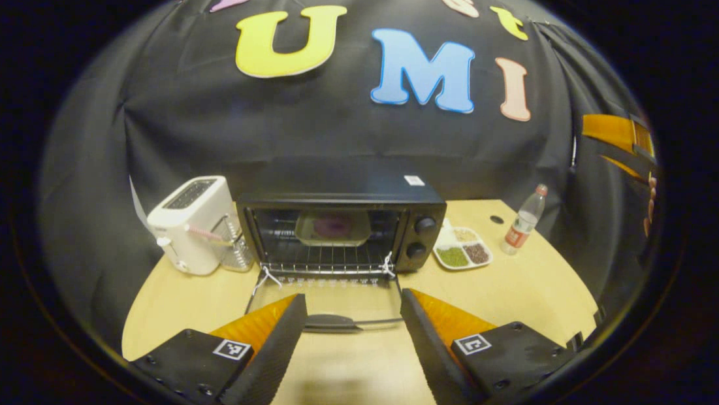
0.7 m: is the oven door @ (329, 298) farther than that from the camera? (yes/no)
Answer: No
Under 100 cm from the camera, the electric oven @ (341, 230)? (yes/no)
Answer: Yes
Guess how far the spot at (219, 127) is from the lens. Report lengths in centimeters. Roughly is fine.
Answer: The camera is 50 cm from the spot at (219, 127).
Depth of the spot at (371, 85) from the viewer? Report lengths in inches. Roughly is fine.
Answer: 20 in or so.
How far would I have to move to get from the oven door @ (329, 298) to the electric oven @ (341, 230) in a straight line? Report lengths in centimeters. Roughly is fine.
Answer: Roughly 17 cm in a straight line.
